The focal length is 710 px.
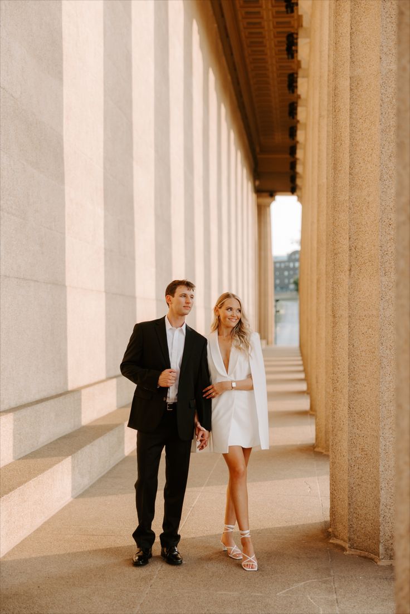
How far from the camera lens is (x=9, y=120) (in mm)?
8062

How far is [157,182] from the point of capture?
1700 cm

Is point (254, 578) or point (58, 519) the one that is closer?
point (254, 578)

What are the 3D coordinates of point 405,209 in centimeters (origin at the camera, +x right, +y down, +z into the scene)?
(45, -22, 158)

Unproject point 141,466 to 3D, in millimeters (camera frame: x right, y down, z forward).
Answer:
(-500, 1267, 5582)

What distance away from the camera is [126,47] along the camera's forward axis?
1409cm

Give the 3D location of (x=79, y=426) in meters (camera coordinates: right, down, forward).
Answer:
(-1.77, 1.68, 9.94)

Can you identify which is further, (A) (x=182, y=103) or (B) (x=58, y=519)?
(A) (x=182, y=103)

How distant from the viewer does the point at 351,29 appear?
6020mm

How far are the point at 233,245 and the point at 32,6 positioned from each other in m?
28.7

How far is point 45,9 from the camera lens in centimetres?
943

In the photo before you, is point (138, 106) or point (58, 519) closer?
point (58, 519)

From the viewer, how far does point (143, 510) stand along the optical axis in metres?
5.56

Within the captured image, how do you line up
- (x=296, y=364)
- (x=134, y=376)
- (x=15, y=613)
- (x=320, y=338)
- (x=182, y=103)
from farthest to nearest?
(x=296, y=364)
(x=182, y=103)
(x=320, y=338)
(x=134, y=376)
(x=15, y=613)

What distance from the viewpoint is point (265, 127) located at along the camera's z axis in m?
49.4

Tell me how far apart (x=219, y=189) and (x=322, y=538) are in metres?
25.8

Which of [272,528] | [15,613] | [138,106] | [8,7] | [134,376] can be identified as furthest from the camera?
[138,106]

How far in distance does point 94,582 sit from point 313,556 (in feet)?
5.94

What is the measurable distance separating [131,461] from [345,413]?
4.79m

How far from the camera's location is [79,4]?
11.0 metres

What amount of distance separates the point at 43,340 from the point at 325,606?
17.8ft

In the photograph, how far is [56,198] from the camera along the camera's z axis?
9.73m

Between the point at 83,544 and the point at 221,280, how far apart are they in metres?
26.1
